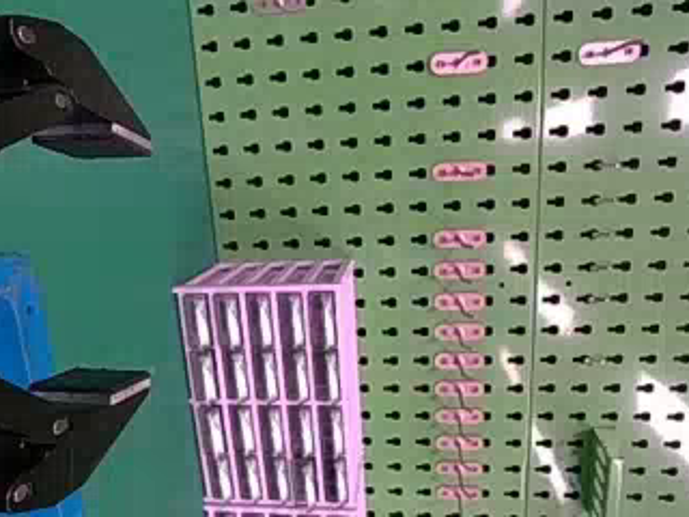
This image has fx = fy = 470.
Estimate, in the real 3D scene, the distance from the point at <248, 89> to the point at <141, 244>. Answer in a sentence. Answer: That's roughly 296 mm.
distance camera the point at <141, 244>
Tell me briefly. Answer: Somewhere near 532 mm.
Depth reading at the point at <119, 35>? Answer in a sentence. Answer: I'd say 506 mm.
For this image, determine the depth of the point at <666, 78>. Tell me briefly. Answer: Roughly 623 mm.
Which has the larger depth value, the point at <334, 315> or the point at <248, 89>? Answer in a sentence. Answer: I'd go with the point at <248, 89>.
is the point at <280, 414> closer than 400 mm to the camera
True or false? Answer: False.
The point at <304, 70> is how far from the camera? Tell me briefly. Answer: 674 mm, roughly.
